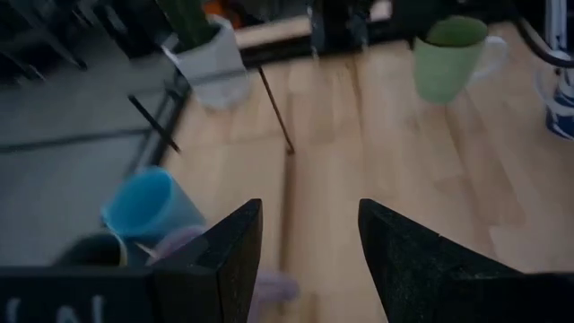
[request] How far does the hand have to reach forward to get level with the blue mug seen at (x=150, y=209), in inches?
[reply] I'd say 9.4 inches.
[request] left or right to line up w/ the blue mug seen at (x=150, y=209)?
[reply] Left, judging by the image.
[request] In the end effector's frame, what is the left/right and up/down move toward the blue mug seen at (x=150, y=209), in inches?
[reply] Move the gripper 7.6 inches to the left and 5.1 inches down.
